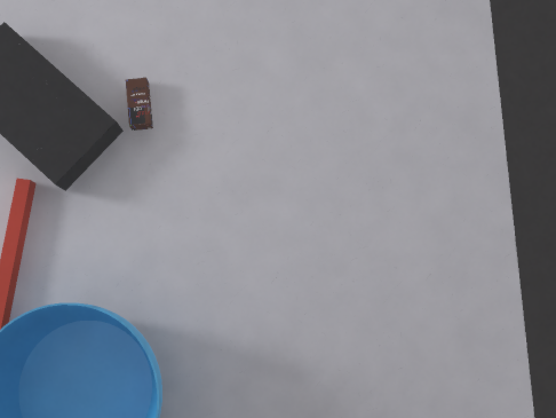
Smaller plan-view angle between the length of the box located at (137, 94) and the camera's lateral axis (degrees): 83°
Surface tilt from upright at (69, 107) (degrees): 90°
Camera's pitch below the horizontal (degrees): 81°
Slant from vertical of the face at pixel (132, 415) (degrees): 90°
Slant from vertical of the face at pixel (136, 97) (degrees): 90°
